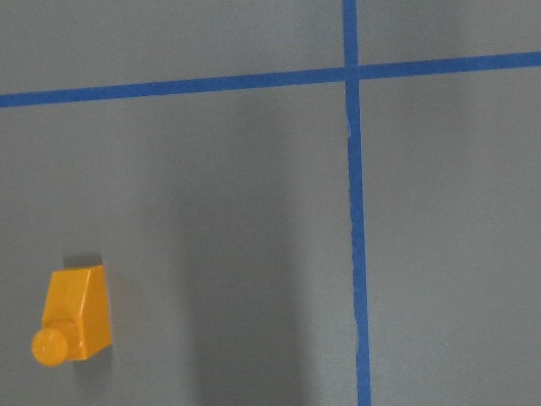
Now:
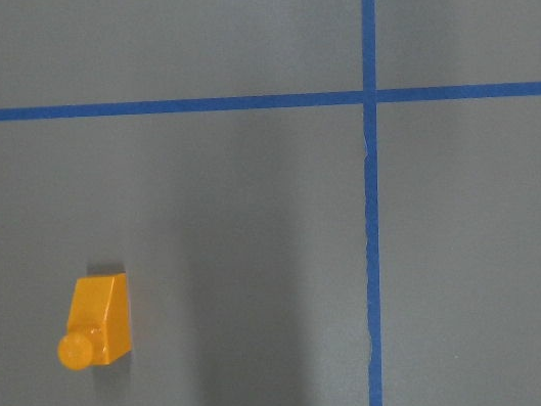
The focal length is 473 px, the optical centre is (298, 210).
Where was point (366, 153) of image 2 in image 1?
[349, 134]
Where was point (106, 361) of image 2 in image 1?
[83, 356]
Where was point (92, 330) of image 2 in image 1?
[68, 325]
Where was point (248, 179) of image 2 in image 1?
[226, 164]
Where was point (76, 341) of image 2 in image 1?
[50, 336]
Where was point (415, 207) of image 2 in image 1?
[402, 189]
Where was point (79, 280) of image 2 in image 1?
[54, 273]
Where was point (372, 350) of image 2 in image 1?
[360, 339]
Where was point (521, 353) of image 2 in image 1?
[514, 339]
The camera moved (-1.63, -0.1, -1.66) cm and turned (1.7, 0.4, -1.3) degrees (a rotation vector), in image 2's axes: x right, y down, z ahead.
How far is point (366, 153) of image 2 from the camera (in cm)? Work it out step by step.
Match in image 1: (349, 134)
Lens distortion: small
With the camera's turn undone = (349, 134) rotated by (-1.7, -0.4, 1.3) degrees = (347, 150)
Shift in x = 347 - 366 = -19 px
Pixels from centre = 347 - 298 = 49 px
Depth = (focal length × move right - pixels from centre × move ahead) / shift = (473 × (-1.63) - 49 × (-1.66)) / (-19) = (-770.99 - (-81.34)) / (-19) = -689.65 / (-19) = 36.3 cm
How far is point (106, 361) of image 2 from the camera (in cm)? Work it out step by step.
Match in image 1: (83, 356)
Lens distortion: small
With the camera's turn undone = (83, 356) rotated by (-1.7, -0.4, 1.3) degrees = (73, 367)
Shift in x = 73 - 106 = -33 px
Pixels from centre = 73 - 298 = -225 px
Depth = (focal length × move right - pixels from centre × move ahead) / shift = (473 × (-1.63) - (-225) × (-1.66)) / (-33) = (-770.99 - 373.5) / (-33) = -1144.49 / (-33) = 34.7 cm
